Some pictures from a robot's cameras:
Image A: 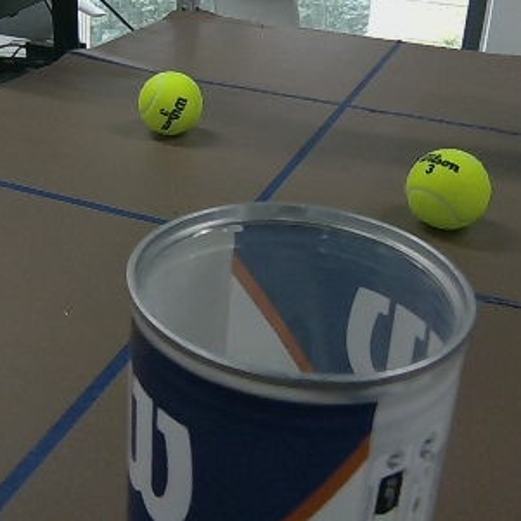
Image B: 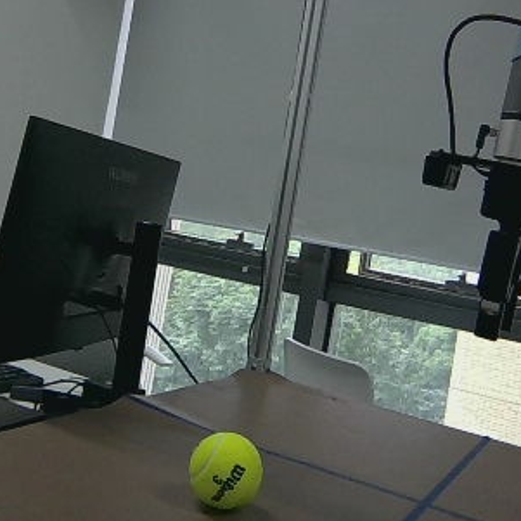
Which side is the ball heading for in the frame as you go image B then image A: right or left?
right
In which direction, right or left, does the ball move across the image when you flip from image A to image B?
left
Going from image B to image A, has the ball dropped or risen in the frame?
risen
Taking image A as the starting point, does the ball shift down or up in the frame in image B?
down
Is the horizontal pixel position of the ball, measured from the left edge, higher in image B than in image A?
no
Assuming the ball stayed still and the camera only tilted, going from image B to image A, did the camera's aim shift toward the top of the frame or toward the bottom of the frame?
toward the bottom of the frame
